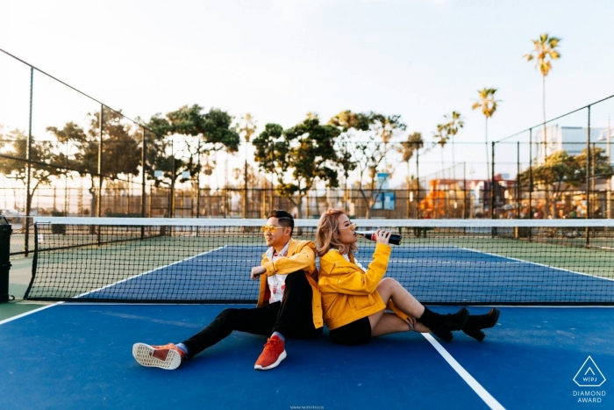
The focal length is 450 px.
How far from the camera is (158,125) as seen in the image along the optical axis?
24094mm

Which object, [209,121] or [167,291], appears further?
[209,121]

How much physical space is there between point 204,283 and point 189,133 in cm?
1883

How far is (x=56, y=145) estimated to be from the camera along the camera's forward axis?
12398 mm

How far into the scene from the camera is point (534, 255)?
38.6 feet

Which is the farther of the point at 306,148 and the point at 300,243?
the point at 306,148

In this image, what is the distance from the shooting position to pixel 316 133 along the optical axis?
929 inches

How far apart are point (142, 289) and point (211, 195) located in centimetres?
1485

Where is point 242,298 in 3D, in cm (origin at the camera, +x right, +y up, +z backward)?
(-79, -114, -558)

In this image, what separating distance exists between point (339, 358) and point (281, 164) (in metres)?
19.8

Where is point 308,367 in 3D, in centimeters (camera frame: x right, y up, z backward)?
(1, -111, -309)

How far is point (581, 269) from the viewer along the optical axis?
337 inches

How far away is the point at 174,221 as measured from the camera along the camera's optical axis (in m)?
5.47

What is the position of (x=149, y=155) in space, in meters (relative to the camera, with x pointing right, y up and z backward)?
(-6.22, 1.94, -17.94)

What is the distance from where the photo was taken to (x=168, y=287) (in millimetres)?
6258

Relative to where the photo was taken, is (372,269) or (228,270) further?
(228,270)

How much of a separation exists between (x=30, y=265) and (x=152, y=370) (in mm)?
7062

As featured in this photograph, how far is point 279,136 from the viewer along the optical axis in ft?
77.0

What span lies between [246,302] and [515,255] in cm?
866

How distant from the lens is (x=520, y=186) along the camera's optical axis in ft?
59.1

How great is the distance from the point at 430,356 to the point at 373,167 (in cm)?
2152

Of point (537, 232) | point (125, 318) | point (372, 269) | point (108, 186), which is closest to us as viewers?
point (372, 269)

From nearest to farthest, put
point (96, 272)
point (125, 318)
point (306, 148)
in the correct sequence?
point (125, 318) → point (96, 272) → point (306, 148)
